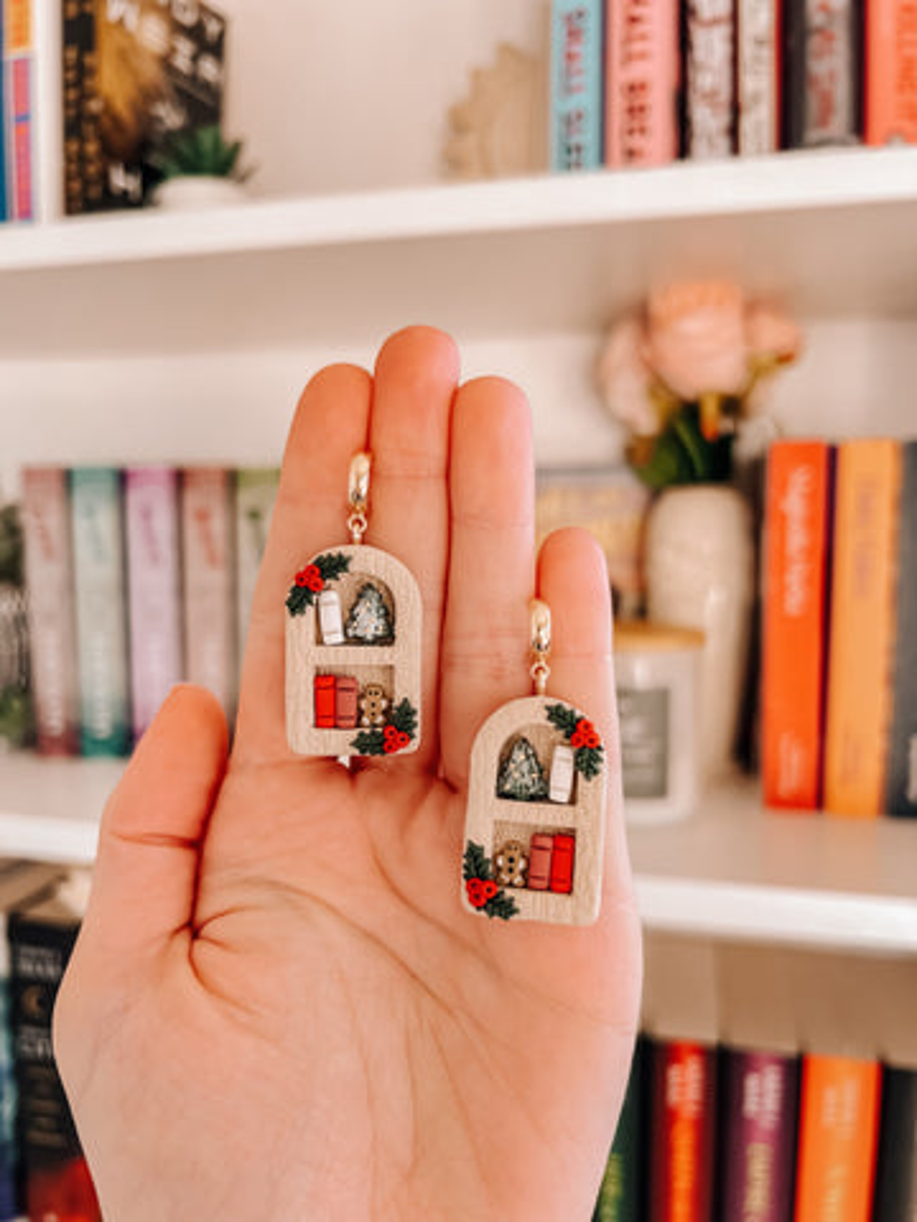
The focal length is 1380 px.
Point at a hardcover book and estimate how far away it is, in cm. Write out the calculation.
Position in the image: (862, 625)
Edge pixels: (854, 813), (869, 439)
Span in the image = √((869 − 854)² + (813 − 439)²) = 374 px
True span ≈ 20.6 cm
Depth = focal length × true span ÷ span in the image = 1380 × 20.6 ÷ 374 = 76.0 cm
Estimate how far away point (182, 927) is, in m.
0.64
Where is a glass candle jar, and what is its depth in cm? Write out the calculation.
Position in the image: (658, 719)
Edge pixels: (655, 625), (661, 821)
Span in the image = √((661 − 655)² + (821 − 625)²) = 196 px
True span ≈ 11.0 cm
Depth = focal length × true span ÷ span in the image = 1380 × 11.0 ÷ 196 = 77.4 cm
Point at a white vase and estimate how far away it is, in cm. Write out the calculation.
Position in the image: (706, 599)
Edge pixels: (694, 484), (727, 772)
Span in the image = √((727 − 694)² + (772 − 484)²) = 290 px
True span ≈ 17.4 cm
Depth = focal length × true span ÷ span in the image = 1380 × 17.4 ÷ 290 = 82.8 cm
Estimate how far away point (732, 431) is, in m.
0.86
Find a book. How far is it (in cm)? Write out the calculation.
Position in the image: (796, 622)
Edge pixels: (790, 808), (798, 441)
Span in the image = √((798 − 790)² + (808 − 441)²) = 367 px
True span ≈ 20.6 cm
Depth = focal length × true span ÷ span in the image = 1380 × 20.6 ÷ 367 = 77.5 cm
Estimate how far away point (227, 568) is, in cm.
86.4
